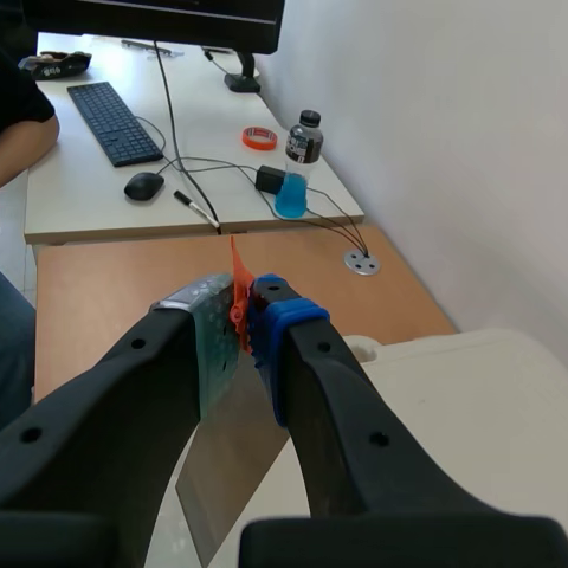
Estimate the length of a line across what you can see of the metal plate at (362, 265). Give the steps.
Physical size ≈ 7.6 cm
Edges: (344, 256), (379, 270)
Apparent size = √((379 - 344)² + (270 - 256)²) = 38 px
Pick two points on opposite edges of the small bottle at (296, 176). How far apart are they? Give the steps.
Physical size ≈ 22.6 cm
Edges: (286, 217), (313, 112)
Apparent size = √((313 - 286)² + (217 - 112)²) = 108 px
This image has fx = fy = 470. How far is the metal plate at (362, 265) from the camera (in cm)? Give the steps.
Distance = focal length × physical size / apparent size = 470 × 7.6 / 38 = 94.0 cm
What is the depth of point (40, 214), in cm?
84.9
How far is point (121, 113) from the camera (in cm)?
115.2
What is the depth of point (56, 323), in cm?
70.3
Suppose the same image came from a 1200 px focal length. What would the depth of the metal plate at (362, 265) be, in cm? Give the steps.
Distance = focal length × physical size / apparent size = 1200 × 7.6 / 38 = 240.0 cm
